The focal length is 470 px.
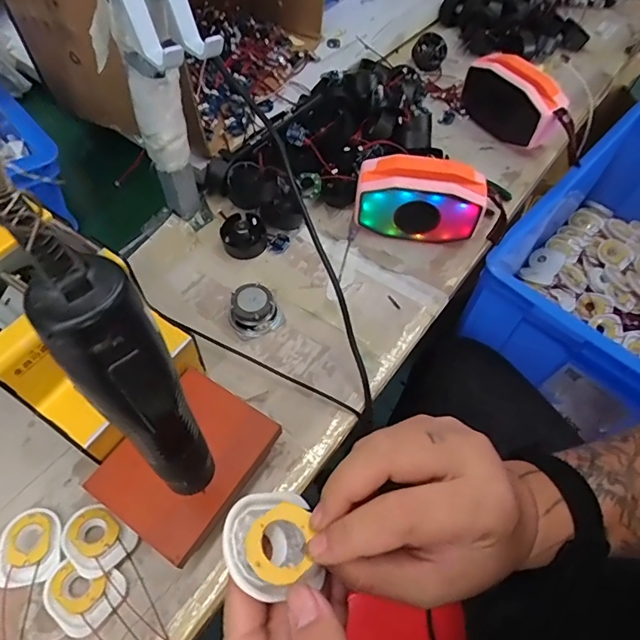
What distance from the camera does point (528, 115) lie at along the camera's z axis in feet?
2.061

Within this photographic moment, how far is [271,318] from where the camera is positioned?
20.20 inches

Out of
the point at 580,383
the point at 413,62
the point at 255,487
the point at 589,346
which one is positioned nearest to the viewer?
the point at 255,487

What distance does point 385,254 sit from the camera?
57.1 centimetres

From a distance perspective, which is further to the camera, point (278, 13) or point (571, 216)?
point (571, 216)

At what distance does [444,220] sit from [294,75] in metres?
0.346

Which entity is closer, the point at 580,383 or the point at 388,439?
the point at 388,439

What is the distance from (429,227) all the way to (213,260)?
0.845ft

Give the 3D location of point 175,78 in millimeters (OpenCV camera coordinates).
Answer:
(-138, -231, 454)

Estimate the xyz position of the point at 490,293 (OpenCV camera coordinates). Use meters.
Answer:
(0.214, -0.034, 0.597)

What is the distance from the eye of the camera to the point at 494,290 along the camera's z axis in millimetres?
589

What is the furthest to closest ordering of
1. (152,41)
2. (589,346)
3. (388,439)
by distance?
(589,346) → (152,41) → (388,439)

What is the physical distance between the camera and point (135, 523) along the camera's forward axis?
14.40 inches

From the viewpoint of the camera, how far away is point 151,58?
0.373 meters

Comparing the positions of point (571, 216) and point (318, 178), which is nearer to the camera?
point (318, 178)

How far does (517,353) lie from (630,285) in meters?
0.318

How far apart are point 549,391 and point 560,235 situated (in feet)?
1.086

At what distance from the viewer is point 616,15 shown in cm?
77.6

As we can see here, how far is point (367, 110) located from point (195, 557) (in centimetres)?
56.6

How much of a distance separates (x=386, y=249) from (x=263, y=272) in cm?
15.1

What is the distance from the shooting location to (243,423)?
0.416 m

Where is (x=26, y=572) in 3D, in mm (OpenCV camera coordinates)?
(-235, 202, 381)

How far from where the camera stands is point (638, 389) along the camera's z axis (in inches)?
20.72
